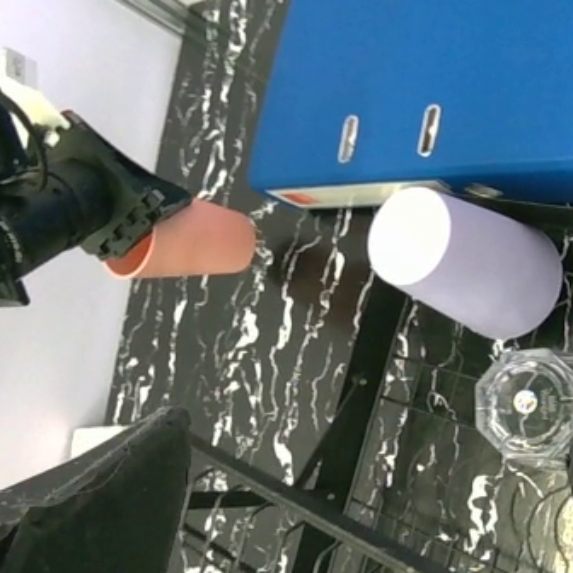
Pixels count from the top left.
am i left of the lilac cup at pixel <468, 261> -> Yes
How far past the fingertips, in the pointing direction, is the lilac cup at pixel <468, 261>? -> About 8.2 inches
